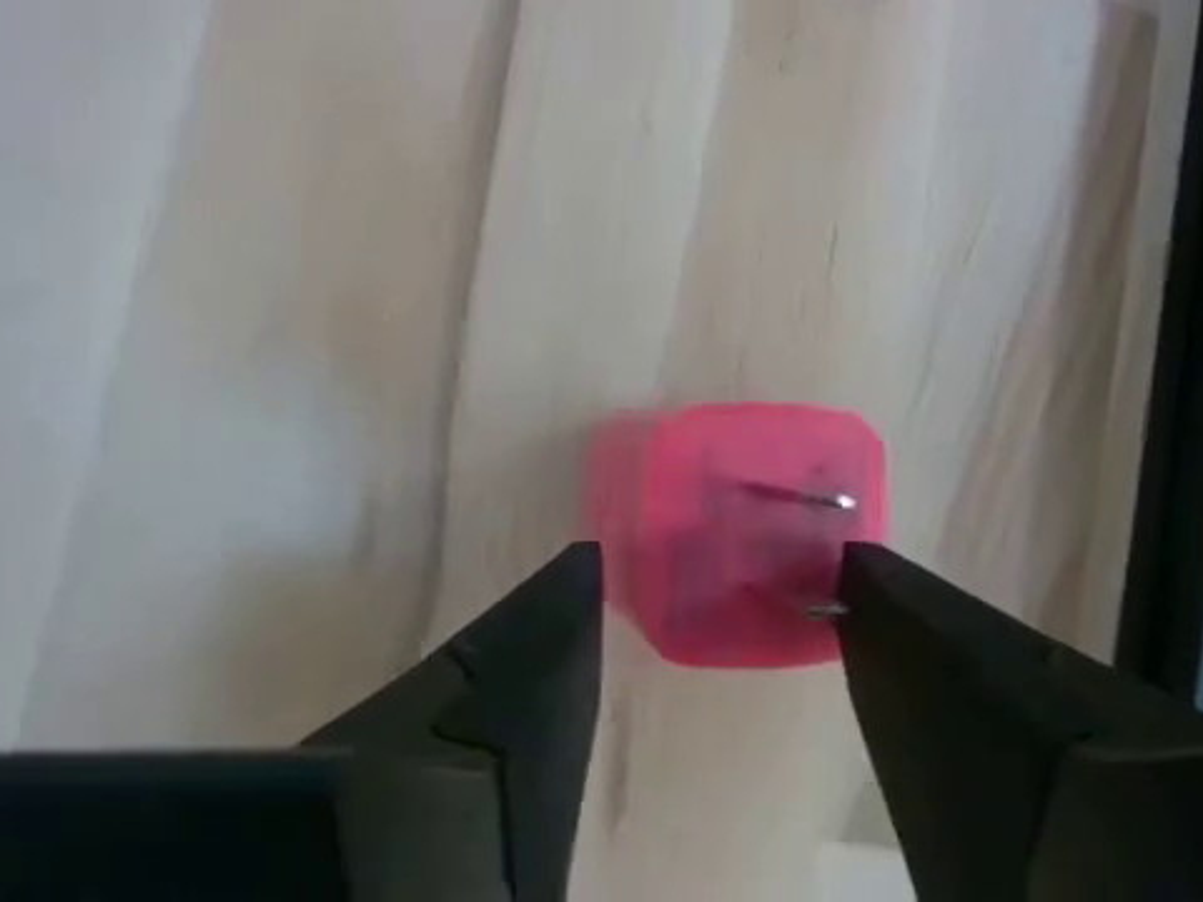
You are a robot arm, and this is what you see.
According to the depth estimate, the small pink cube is 103 mm from the camera.
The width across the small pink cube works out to 34 mm.
